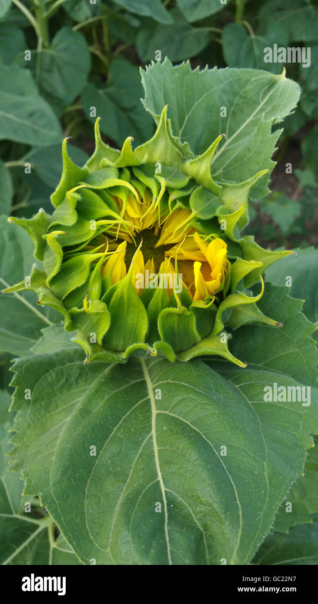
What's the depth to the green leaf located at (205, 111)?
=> 39.5cm.
